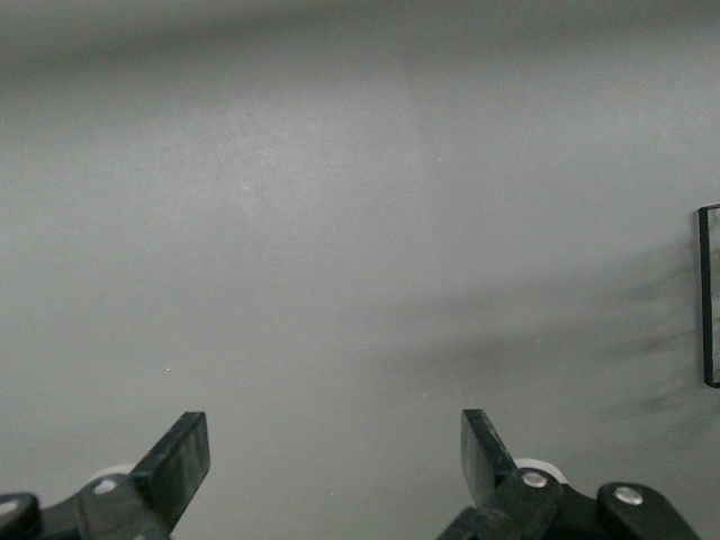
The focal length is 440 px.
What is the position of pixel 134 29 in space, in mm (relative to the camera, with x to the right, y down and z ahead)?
(-264, -282, 498)

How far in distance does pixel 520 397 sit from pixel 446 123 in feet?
1.155

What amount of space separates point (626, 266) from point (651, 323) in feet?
0.267

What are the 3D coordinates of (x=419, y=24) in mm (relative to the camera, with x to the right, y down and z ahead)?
(63, -285, 492)

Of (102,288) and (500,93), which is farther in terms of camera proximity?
(102,288)

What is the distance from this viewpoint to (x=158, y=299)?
21.35 inches

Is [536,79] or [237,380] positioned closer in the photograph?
[536,79]

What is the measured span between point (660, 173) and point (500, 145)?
0.194 m

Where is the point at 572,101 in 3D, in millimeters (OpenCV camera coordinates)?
(242, -201, 501)

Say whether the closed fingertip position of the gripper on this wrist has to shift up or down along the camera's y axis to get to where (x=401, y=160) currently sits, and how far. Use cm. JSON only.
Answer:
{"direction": "up", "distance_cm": 19.7}

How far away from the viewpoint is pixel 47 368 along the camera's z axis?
0.558 meters

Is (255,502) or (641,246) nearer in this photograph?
(641,246)

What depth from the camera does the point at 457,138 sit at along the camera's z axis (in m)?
0.509

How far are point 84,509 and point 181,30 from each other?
54.1 cm

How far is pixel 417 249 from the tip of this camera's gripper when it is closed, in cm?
38.3

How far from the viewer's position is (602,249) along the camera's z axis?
0.525 meters

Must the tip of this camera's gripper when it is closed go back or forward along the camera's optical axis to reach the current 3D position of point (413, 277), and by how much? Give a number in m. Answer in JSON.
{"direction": "forward", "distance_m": 0.369}

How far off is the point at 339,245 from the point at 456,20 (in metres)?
0.289

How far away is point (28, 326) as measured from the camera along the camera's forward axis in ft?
1.804

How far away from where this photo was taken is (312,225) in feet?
1.726

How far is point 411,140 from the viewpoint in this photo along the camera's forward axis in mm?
510

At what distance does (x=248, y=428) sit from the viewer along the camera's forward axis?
56.5 centimetres

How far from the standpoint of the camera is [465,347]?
545 mm

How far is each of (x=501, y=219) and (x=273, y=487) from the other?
0.453m

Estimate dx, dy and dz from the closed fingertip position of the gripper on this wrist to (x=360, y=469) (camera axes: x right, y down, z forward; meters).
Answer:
(0.006, 0.194, 0.407)
